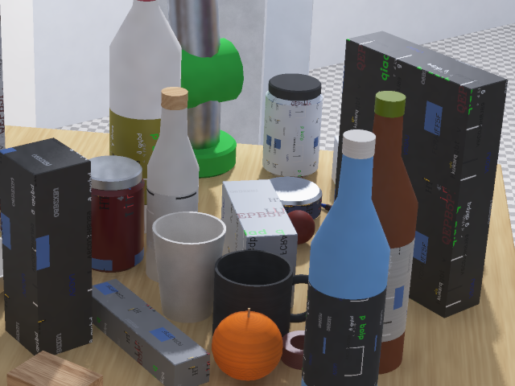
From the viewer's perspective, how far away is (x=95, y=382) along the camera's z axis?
134.8cm

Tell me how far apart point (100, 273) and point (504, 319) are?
47.6 centimetres

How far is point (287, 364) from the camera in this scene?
1.45m

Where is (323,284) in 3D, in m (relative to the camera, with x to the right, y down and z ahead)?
(0.063, 0.086, 1.281)

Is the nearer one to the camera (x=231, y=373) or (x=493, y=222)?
(x=231, y=373)

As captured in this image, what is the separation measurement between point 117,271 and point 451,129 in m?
0.43

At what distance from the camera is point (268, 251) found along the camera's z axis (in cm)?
152.2

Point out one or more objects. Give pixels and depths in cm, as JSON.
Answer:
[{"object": "box", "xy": [434, 156], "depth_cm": 150.3}, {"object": "bottle", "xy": [170, 170], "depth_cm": 154.1}]

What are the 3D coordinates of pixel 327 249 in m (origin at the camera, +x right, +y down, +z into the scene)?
(0.065, 0.053, 1.270)

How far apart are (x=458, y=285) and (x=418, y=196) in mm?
111

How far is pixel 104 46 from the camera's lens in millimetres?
4419

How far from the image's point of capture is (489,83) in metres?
1.46

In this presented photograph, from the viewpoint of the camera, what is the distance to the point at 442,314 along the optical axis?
155.5 cm

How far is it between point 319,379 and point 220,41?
68.3 cm

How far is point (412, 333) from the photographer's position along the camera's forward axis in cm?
152.0

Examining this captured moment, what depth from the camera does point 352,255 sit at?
1.26m

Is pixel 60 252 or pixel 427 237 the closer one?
pixel 60 252

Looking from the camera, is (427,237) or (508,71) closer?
(427,237)
